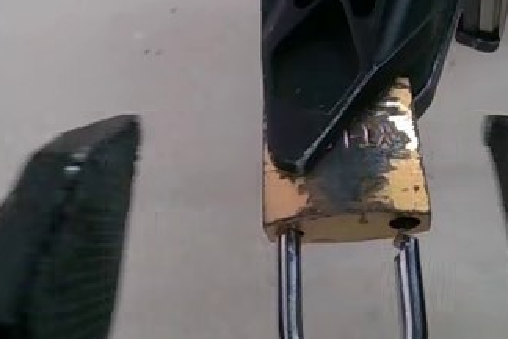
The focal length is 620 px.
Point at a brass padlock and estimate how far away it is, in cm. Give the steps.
Position in the image: (350, 179)
Opposite edges: (278, 260), (417, 241)
Span in the image = √((417 - 278)² + (260 - 241)²) = 140 px
Physical span ≈ 2.2 cm
Distance = focal length × physical span / span in the image = 620 × 2.2 / 140 = 9.7 cm
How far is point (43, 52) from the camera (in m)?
0.28
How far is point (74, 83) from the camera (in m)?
0.26
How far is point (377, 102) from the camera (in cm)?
9.7
